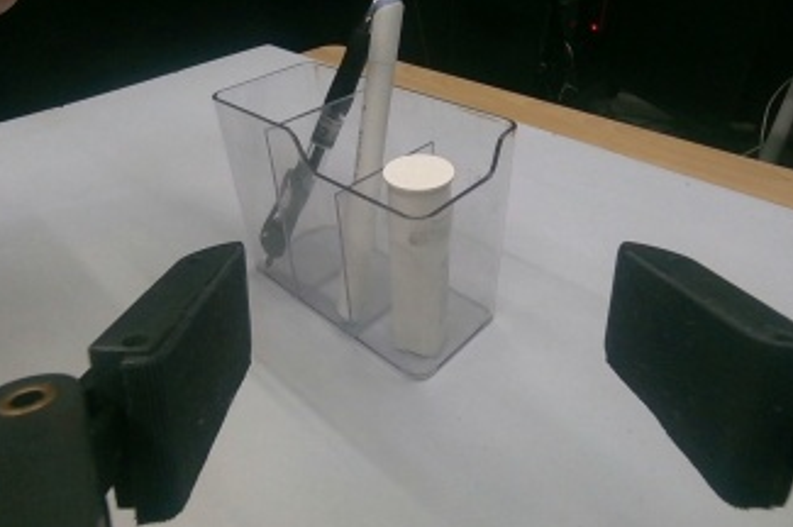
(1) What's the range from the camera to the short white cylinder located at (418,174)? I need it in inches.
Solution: 7.6in
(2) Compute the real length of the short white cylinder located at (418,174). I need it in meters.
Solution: 0.081m
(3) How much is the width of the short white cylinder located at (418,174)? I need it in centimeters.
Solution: 2.1cm
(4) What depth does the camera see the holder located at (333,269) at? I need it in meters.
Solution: 0.233m
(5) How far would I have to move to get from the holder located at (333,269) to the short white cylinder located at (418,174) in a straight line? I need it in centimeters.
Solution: 6.3cm
